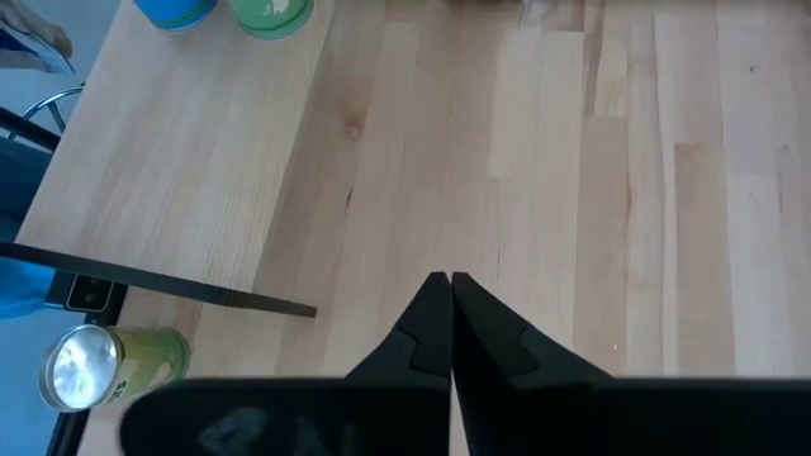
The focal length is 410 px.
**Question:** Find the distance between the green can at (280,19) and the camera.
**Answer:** 12.5 in

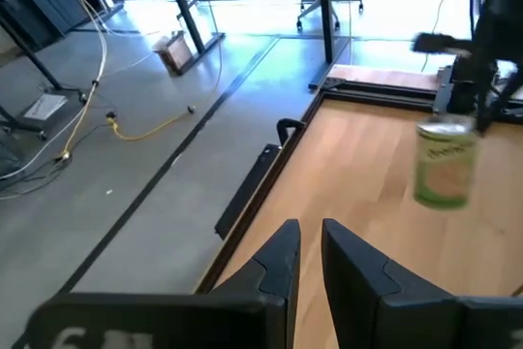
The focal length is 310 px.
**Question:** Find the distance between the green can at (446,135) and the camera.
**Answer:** 13.7 in

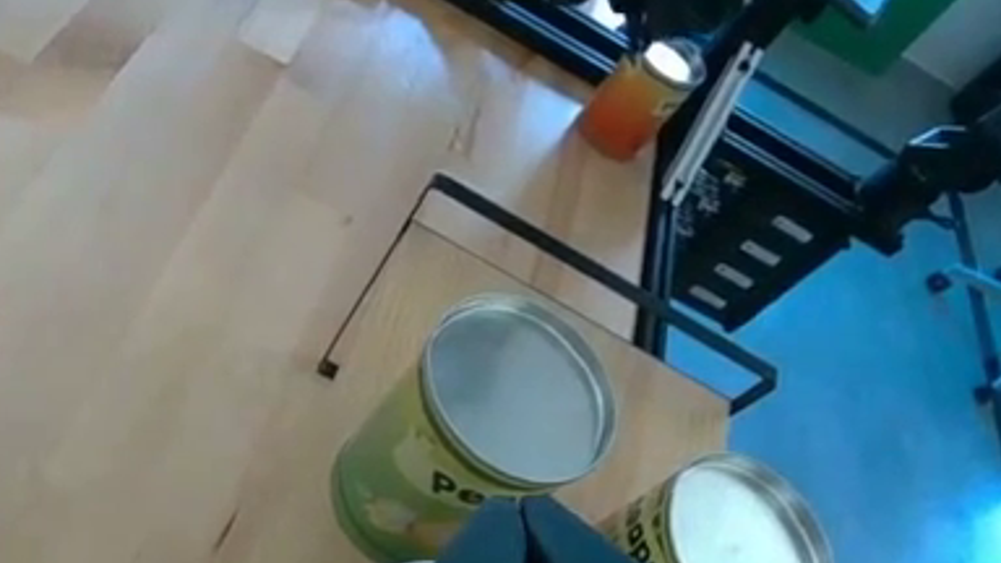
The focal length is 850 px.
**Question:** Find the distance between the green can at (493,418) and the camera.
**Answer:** 10.3 in

